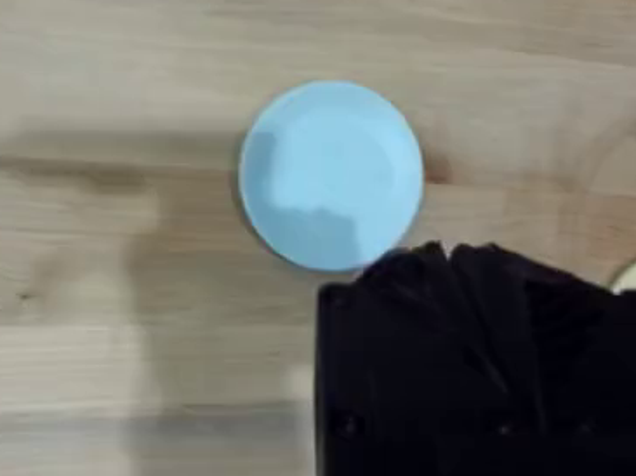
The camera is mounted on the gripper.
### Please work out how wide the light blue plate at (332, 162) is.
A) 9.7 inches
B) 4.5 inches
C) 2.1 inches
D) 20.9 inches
B

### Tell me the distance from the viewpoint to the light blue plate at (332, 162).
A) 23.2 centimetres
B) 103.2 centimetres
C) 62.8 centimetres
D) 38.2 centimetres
D

